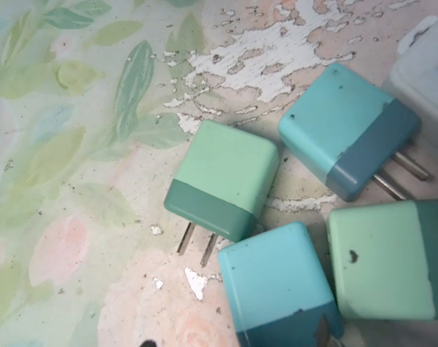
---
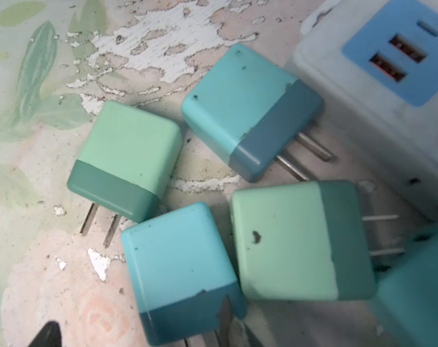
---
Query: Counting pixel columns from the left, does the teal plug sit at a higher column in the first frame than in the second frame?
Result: Yes
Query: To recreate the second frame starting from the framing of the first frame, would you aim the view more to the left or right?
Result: Right
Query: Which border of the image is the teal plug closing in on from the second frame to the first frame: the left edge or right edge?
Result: Right edge
